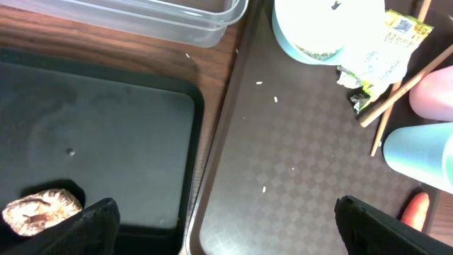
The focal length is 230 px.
| required lateral move for the shallow black tray at (x=101, y=124) | Left. |
| fingertips to the shallow black tray at (x=101, y=124) along approach axis | 16 cm. |
